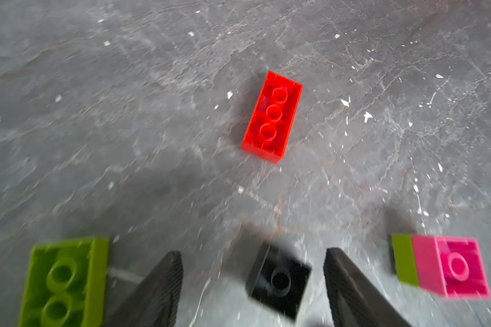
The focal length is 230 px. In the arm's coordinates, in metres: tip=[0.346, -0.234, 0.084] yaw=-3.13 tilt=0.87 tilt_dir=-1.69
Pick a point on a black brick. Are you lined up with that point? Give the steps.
Black brick: at (279, 281)
Going straight down, the gripper lands at: (238, 253)
Error right in the image ≈ 0.024 m
Error up in the image ≈ -0.013 m
Image right, in the arm's axes = (cos(yaw), sin(yaw)) = (cos(-3.13), sin(-3.13)) = (-1.000, -0.012)
Image up, in the arm's axes = (-sin(yaw), cos(yaw)) = (0.012, -1.000)
Move = error right × image right + error up × image up = 0.024 × (-1.000, -0.012) + (-0.013) × (0.012, -1.000) = (-0.024, 0.013) m
Goal = tip + move = (0.346, -0.234) + (-0.024, 0.013) = (0.322, -0.221) m
Length of the move = √((-0.024)² + 0.013²) = 0.027 m
Lined up (within 0.02 m)? 0.027 ≥ 0.02, so no
